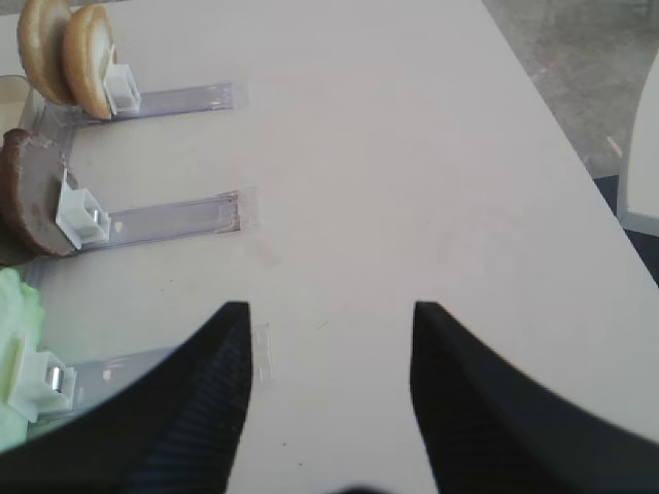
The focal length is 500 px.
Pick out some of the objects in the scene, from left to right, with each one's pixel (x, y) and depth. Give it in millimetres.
- toy bread slice: [31, 167], 333 mm
- white plastic block: [41, 383], 289 mm
- toy bread slice: [42, 24], 403 mm
- clear plastic rail: [58, 124], 477 mm
- white plastic block: [79, 215], 363 mm
- toy bread slice: [88, 41], 417 mm
- white plastic block: [123, 95], 469 mm
- clear plastic rail: [220, 213], 408 mm

